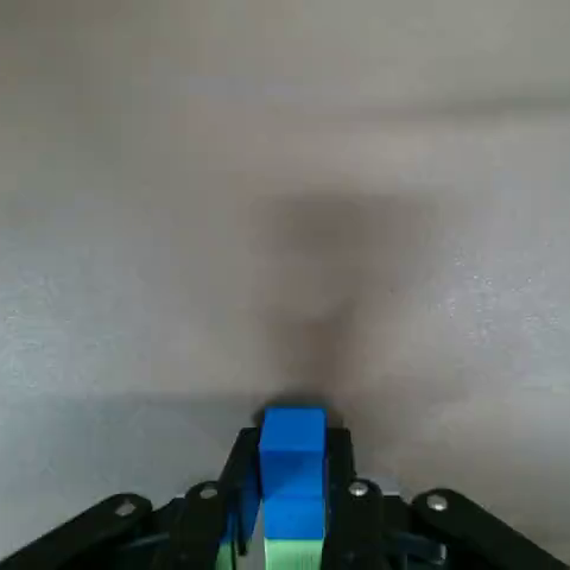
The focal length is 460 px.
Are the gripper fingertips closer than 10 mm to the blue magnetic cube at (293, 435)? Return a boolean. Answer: false
